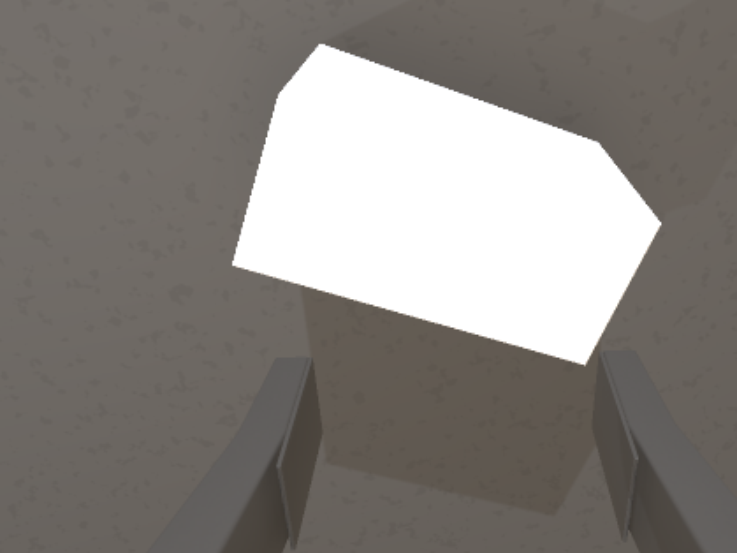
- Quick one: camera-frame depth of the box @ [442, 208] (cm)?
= 18.2
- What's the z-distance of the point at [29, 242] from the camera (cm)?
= 28.7
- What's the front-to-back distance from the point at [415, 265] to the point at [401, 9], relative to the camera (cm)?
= 3.5
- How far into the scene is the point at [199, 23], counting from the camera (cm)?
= 23.6
